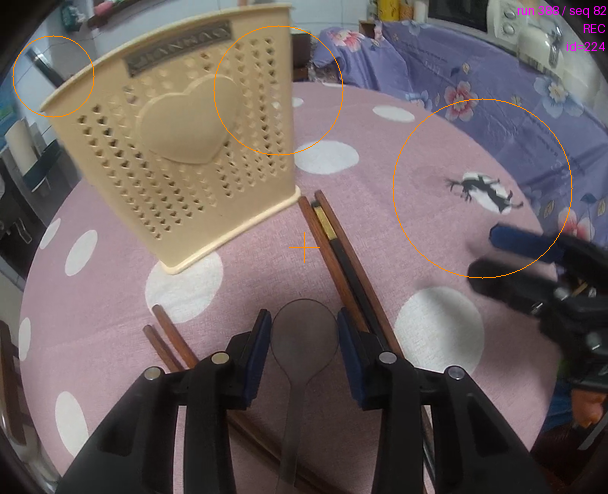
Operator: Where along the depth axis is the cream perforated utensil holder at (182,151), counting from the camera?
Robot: 10.4 centimeters
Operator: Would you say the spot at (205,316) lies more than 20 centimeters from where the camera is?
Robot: No
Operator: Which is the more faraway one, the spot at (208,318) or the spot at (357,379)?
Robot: The spot at (208,318)
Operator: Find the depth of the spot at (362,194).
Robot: 19.4 centimeters
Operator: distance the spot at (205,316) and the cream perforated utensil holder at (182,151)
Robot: 10.2 centimeters
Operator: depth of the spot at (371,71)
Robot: 56.1 centimeters
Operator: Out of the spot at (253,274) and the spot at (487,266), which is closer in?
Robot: The spot at (487,266)
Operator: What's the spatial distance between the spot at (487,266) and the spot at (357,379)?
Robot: 7.3 centimeters
